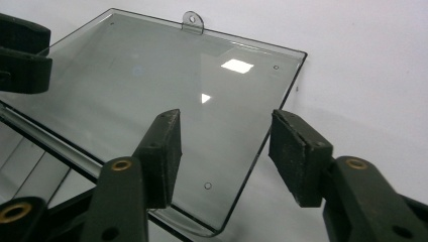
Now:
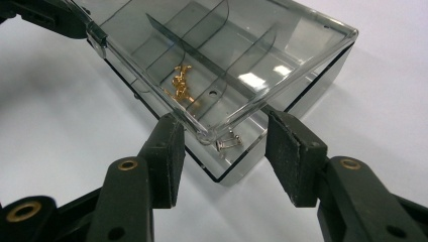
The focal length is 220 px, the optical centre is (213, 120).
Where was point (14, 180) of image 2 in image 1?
out of view
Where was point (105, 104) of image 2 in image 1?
out of view
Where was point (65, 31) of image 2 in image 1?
moved
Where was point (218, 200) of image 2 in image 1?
out of view
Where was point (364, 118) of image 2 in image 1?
out of view
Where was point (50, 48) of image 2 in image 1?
out of view
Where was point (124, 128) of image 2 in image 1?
out of view
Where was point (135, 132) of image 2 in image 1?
out of view
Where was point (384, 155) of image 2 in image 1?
out of view
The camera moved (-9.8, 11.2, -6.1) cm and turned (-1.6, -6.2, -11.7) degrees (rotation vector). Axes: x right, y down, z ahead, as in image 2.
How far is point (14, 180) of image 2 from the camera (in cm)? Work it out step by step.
Match in image 1: out of view, so can't triangulate
Estimated depth ≈ 21.5 cm
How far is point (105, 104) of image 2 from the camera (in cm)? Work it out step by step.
Match in image 1: out of view, so can't triangulate
Estimated depth ≈ 22.6 cm
